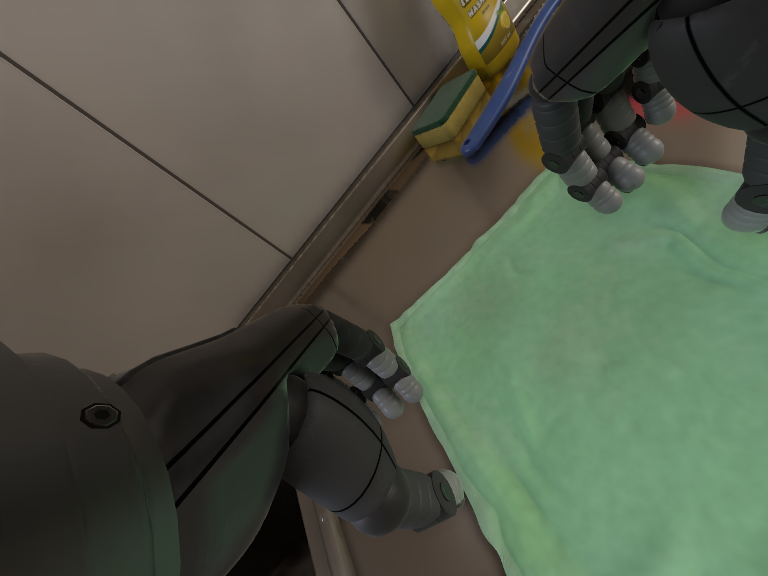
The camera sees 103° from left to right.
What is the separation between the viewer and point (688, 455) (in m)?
0.116

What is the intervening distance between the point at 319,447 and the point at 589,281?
17.5 centimetres

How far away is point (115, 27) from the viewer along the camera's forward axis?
314 mm

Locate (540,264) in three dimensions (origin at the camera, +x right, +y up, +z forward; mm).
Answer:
(104, 16, 205)

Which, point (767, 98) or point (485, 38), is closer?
point (767, 98)

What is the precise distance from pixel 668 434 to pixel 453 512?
0.094m

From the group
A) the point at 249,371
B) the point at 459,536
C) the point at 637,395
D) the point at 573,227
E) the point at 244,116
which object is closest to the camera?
the point at 249,371

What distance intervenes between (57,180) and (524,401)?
19.43 inches

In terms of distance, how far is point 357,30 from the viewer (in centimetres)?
40.6

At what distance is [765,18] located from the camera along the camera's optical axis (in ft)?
0.196

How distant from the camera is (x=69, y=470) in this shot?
30mm

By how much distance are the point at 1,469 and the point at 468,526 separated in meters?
0.183

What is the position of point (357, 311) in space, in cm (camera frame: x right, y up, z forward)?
(-2.9, -2.6, 33.5)

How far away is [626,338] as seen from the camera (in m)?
0.150

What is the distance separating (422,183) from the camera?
39.5cm

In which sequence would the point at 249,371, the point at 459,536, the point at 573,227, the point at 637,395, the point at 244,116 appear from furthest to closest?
1. the point at 244,116
2. the point at 573,227
3. the point at 459,536
4. the point at 637,395
5. the point at 249,371

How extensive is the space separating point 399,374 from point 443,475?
50 mm

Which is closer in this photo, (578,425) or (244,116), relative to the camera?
(578,425)

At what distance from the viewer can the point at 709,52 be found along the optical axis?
0.065 m

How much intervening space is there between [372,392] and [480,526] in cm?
7.9

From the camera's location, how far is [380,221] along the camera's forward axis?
41.8 cm

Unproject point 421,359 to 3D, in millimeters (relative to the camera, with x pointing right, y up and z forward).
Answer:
(28, -53, 227)

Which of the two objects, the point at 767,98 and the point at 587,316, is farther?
the point at 587,316
